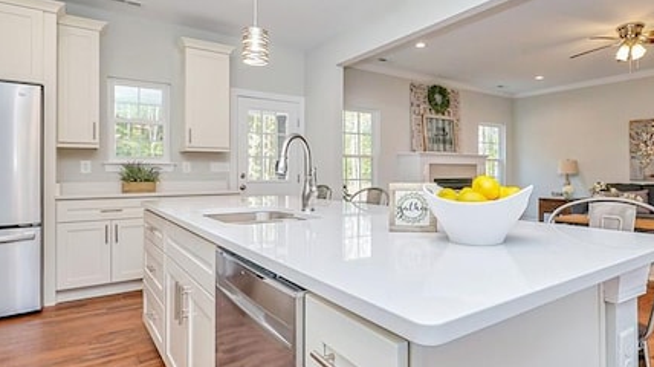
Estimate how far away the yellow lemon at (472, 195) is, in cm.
117.7
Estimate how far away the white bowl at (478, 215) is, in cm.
113.7
